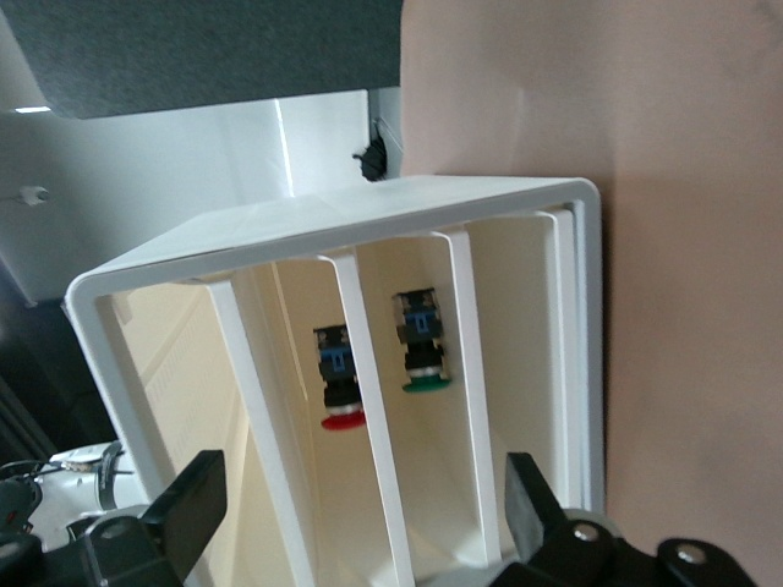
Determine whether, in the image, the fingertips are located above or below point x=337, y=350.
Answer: In the image, the fingertips are below point x=337, y=350.
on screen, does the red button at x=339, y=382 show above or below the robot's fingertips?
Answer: The red button at x=339, y=382 appears above the robot's fingertips in the photo.
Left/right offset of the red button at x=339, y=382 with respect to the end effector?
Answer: 3.1 cm left, approximately.
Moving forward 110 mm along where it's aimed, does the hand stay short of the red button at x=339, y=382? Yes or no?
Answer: yes
